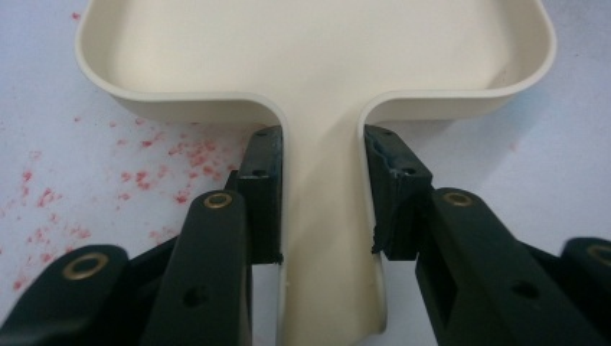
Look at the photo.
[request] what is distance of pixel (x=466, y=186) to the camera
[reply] The estimated depth of pixel (x=466, y=186) from the camera is 13.8 cm.
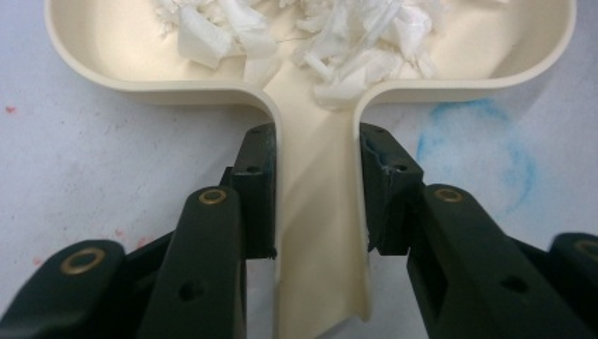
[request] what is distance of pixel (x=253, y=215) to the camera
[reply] The estimated depth of pixel (x=253, y=215) from the camera is 7.1 cm.
